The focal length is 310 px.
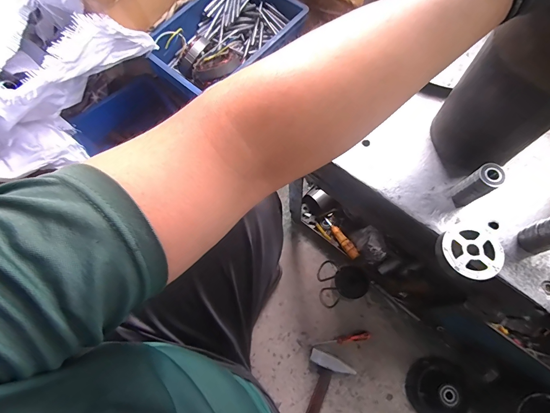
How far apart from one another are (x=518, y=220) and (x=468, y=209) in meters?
0.070

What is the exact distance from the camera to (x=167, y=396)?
0.977 ft

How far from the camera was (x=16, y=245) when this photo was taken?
6.31 inches

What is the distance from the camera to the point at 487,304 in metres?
0.514

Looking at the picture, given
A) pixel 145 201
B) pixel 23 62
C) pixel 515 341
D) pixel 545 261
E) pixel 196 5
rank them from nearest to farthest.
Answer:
pixel 145 201 → pixel 545 261 → pixel 515 341 → pixel 23 62 → pixel 196 5

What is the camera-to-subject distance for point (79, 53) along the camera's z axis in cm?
68.7

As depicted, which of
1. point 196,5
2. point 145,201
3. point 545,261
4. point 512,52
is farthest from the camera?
point 196,5

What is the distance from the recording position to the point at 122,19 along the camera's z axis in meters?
0.818

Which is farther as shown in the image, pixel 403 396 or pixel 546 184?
pixel 403 396

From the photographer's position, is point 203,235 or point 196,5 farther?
point 196,5

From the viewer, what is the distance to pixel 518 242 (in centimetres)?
44.9

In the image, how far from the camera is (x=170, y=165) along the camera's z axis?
7.65 inches

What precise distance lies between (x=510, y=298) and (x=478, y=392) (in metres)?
0.422

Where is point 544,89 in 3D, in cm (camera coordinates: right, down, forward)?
(28.3, -12.2, 32.3)

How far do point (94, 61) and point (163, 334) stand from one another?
0.641 metres

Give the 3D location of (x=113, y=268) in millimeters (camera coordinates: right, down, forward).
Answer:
(-92, 35, 180)

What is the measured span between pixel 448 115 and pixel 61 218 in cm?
49.5

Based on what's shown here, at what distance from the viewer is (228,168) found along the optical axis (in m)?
0.204

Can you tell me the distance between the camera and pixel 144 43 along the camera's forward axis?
31.93 inches

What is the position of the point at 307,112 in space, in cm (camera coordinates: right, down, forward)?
(2.1, -6.0, 20.0)

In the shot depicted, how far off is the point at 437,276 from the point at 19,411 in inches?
31.31

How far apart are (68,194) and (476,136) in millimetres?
442

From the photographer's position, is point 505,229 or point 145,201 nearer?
point 145,201
